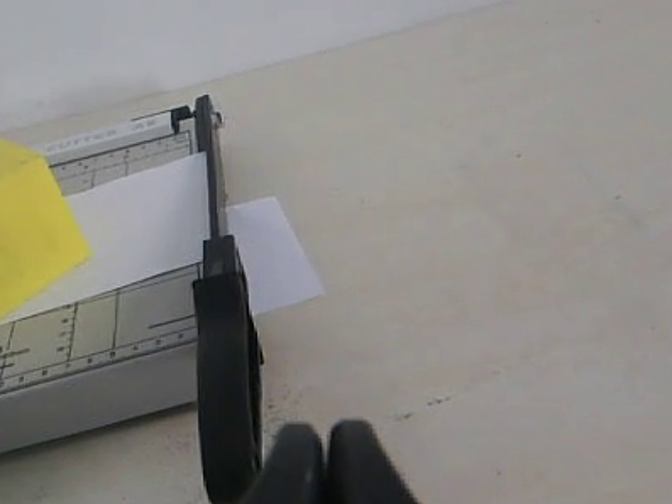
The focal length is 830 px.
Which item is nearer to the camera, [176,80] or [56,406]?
[56,406]

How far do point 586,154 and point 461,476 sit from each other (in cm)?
23.0

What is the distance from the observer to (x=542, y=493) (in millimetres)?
306

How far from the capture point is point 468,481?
317 mm

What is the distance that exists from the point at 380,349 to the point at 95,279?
5.71 inches

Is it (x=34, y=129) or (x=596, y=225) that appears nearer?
(x=596, y=225)

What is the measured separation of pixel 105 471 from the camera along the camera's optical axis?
0.36 metres

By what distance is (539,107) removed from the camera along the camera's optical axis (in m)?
0.53

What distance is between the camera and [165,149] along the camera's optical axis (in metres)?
0.51

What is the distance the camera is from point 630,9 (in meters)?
0.61

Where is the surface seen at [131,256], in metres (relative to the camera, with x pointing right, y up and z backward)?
(-0.104, -0.002, -0.421)

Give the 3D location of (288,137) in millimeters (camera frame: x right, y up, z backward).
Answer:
(-32, 78, -566)

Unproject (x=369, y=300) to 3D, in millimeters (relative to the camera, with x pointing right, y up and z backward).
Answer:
(17, -24, -413)

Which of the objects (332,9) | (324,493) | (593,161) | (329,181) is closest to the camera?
(324,493)

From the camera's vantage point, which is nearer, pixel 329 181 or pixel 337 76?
pixel 329 181

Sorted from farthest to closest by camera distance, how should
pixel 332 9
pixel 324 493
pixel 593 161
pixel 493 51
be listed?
pixel 332 9 → pixel 493 51 → pixel 593 161 → pixel 324 493

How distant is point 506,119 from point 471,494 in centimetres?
28.0

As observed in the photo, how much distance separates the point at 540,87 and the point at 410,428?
0.956 feet

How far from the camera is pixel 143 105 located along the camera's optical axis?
0.66 meters

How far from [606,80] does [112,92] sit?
373mm

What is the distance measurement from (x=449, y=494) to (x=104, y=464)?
0.498 ft

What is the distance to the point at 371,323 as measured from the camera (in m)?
0.40

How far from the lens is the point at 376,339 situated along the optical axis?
390 mm
